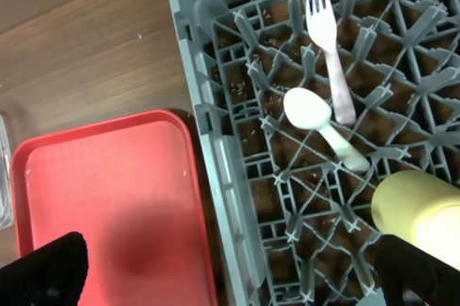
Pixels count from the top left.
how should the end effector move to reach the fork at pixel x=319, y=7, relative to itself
Right 7.6 cm, up 6.5 cm, forward 21.9 cm

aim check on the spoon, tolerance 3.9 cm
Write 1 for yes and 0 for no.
0

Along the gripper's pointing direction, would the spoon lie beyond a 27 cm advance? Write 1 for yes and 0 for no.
0

